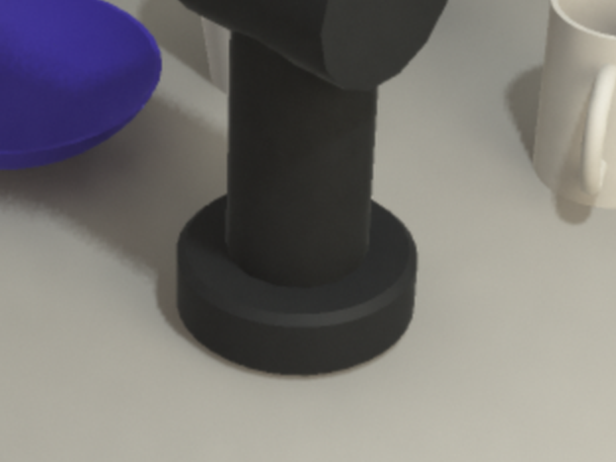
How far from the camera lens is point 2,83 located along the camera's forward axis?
4.128ft

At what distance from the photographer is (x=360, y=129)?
103.9 cm

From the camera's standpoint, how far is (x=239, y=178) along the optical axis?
1057mm

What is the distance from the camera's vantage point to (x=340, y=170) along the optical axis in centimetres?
104.3

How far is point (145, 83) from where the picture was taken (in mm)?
1223

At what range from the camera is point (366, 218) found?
1080 mm

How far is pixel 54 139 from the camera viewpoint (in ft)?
3.997
